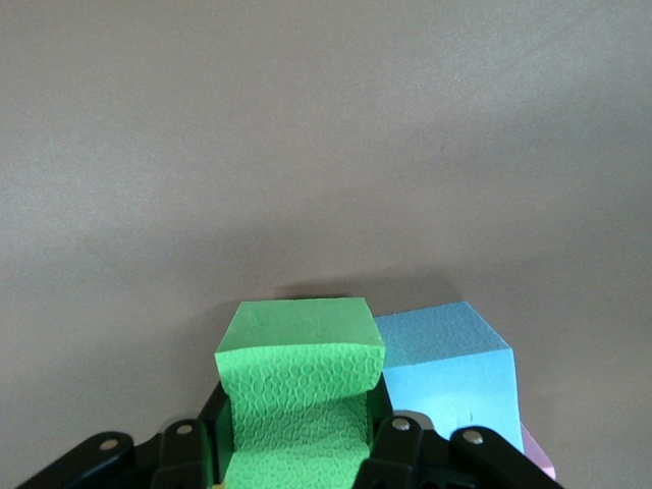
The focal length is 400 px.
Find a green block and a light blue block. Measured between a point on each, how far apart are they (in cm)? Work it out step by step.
Green block: pixel (300, 362), depth ~ 13.2 cm
Light blue block: pixel (449, 371), depth ~ 15.8 cm
Difference in the image plane ~ 6.0 cm
Depth difference = 15.8 - 13.2 = 2.6 cm
Distance = sqrt(difference in the image plane**2 + depth difference**2) = sqrt(6.0**2 + 2.6**2) = 6.5 cm
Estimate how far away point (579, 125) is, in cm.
19.8
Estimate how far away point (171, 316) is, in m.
0.22
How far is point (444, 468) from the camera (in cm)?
10.3
